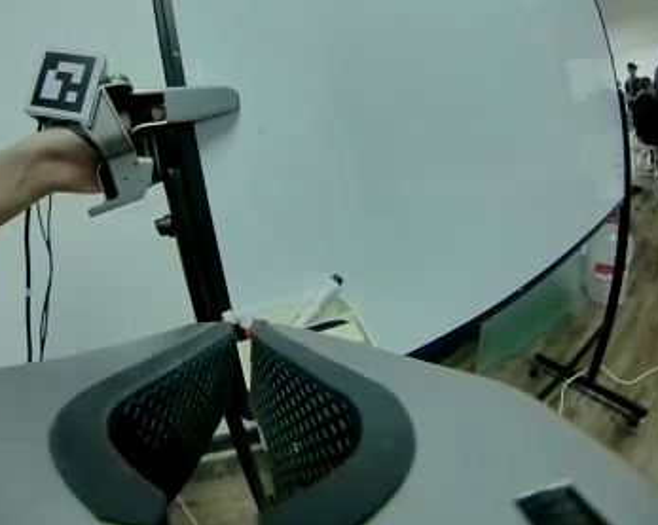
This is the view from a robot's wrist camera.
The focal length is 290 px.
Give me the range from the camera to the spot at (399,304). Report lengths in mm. 409 mm
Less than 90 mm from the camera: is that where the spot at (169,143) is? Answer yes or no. no
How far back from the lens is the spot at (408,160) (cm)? 35.2 cm
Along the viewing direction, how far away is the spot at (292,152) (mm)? 284 mm
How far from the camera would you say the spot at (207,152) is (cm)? 24.5 cm
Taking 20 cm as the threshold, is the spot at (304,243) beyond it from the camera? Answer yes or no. yes
